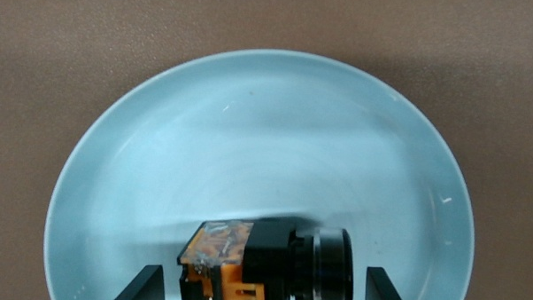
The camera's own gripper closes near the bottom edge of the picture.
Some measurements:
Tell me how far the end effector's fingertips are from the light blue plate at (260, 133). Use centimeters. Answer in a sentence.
Right now, the light blue plate at (260, 133) is 7.3 cm from the gripper tips.

